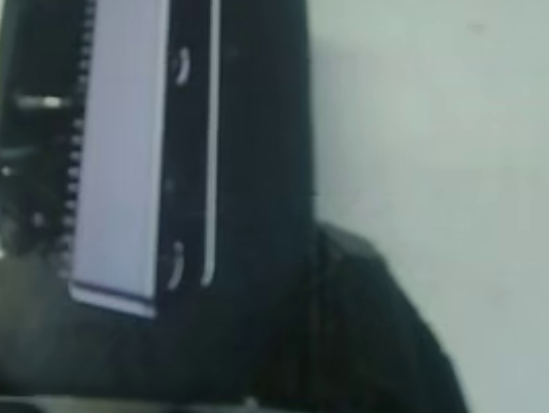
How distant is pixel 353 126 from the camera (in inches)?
6.30

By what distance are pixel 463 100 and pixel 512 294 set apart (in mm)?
51

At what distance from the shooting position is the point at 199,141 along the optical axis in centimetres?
10.3

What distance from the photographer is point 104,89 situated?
0.103 metres

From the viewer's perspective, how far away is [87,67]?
4.12 inches

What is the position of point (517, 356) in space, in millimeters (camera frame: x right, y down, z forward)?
(49, 31, 137)

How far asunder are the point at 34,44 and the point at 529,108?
0.122 metres

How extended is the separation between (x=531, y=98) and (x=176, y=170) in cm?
10.8

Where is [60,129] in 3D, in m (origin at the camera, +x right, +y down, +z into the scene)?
(-0.035, -0.013, 0.099)

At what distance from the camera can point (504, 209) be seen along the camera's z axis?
0.155 meters

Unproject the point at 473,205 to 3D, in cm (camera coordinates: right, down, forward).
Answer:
(4.4, 0.1, 15.4)

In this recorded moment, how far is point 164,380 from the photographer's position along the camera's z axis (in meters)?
0.084

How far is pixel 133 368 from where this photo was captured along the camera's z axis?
0.084 m

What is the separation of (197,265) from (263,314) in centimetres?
1.3

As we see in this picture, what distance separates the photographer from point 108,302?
0.088 meters

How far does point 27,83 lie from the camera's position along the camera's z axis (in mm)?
101

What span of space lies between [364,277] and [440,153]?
72 millimetres

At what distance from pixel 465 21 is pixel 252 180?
10.5 cm
